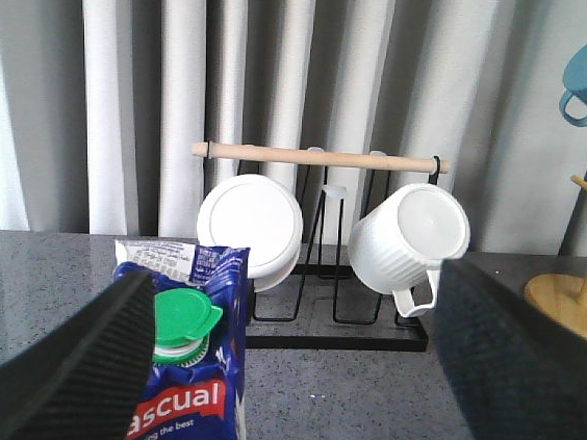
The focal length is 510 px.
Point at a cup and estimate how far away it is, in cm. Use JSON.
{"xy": [401, 243], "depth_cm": 42.2}
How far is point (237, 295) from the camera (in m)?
0.233
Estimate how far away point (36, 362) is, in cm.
7.5
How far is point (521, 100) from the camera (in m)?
0.661
